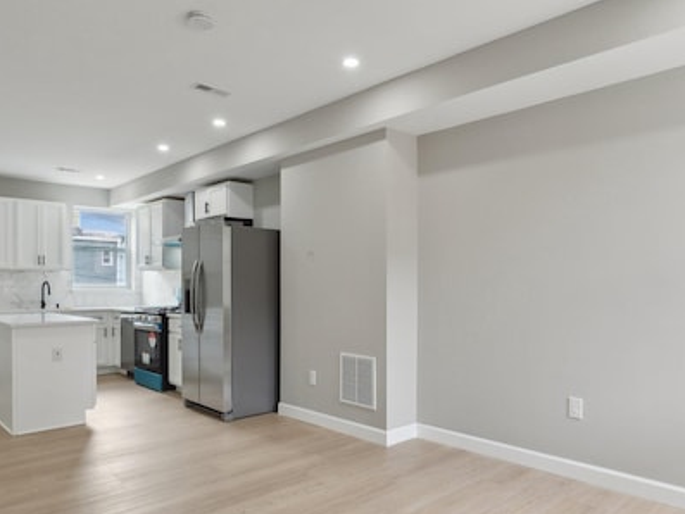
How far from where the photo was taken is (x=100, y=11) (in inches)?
116

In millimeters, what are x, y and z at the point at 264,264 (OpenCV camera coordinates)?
(-724, 80, 5050)

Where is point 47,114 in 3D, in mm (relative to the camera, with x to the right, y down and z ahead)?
(-2500, -1199, 4682)

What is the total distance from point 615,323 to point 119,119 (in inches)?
167

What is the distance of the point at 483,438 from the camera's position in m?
3.75

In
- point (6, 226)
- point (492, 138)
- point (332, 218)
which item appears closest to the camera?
point (492, 138)

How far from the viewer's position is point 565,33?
2.91 meters

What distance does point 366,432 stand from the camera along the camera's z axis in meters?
4.13

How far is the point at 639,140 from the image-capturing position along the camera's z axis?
10.1 ft

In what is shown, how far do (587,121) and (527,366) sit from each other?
161 cm

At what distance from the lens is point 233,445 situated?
4001mm

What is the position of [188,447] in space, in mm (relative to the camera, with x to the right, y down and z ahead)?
(-1148, 1433, 3977)

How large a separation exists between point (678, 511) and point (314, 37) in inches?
131

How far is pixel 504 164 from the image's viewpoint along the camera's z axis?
373 centimetres

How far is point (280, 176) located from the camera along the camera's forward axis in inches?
213

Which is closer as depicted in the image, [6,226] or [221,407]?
[221,407]

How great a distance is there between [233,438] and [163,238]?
3.53m

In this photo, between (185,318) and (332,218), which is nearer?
(332,218)

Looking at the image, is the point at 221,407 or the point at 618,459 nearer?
the point at 618,459

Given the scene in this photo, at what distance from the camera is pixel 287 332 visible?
496 centimetres

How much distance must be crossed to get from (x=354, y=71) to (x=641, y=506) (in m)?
3.17

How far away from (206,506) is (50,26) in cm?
281

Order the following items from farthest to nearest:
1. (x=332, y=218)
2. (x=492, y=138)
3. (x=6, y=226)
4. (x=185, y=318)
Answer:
(x=6, y=226)
(x=185, y=318)
(x=332, y=218)
(x=492, y=138)
